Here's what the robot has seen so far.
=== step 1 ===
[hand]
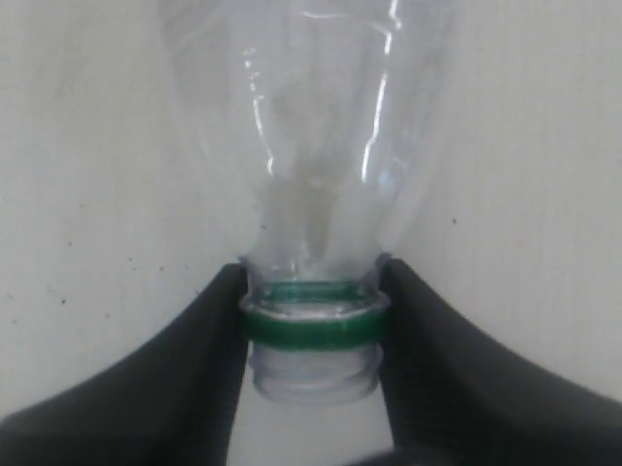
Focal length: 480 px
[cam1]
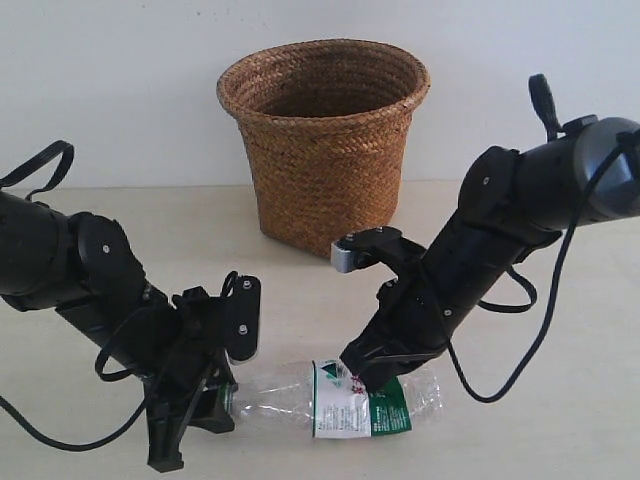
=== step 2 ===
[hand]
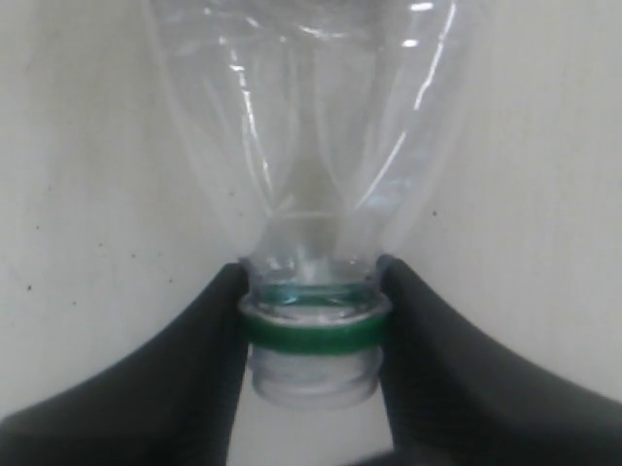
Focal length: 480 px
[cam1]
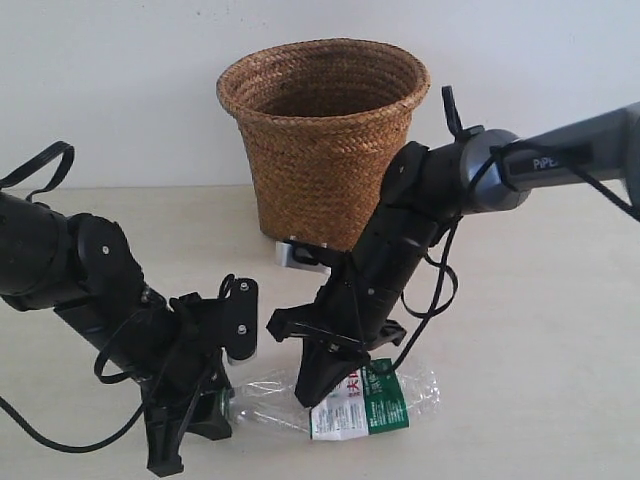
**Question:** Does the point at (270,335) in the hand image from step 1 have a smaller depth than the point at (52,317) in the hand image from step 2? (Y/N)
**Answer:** Y.

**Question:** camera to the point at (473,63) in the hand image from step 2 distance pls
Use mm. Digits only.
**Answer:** 125

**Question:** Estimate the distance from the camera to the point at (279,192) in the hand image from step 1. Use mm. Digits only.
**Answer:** 129

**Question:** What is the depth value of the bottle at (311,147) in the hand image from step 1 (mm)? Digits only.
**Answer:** 127

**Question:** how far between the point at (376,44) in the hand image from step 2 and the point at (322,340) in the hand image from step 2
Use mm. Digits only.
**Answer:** 77

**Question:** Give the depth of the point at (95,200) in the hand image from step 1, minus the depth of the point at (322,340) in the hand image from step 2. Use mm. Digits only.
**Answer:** 45

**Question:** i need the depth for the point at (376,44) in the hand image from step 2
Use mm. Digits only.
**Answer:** 126

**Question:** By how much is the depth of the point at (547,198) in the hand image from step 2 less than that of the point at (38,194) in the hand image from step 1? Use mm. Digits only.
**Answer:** 24

